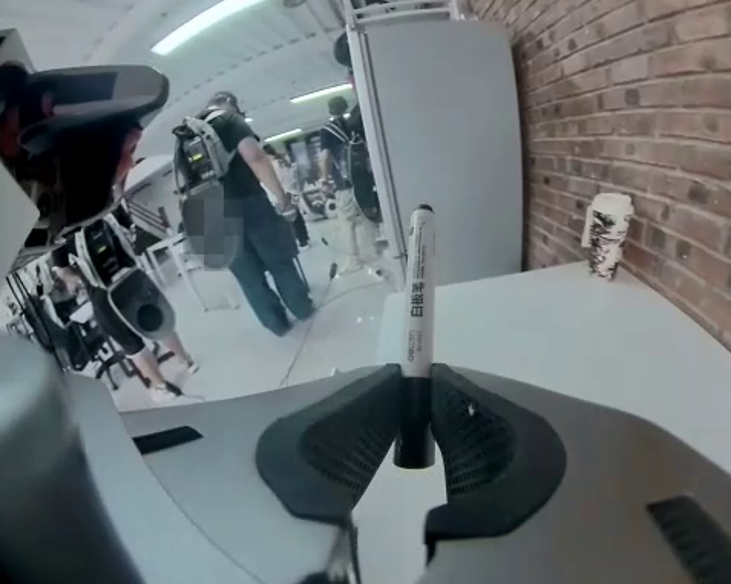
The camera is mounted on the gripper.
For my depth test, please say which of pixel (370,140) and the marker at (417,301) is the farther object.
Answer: pixel (370,140)
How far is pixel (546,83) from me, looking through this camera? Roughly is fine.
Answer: 39 cm
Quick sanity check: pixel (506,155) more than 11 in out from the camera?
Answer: yes
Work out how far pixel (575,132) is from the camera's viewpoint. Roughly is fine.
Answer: 36 cm
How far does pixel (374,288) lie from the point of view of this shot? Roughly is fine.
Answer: 206 cm
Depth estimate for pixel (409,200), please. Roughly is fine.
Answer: 74 cm
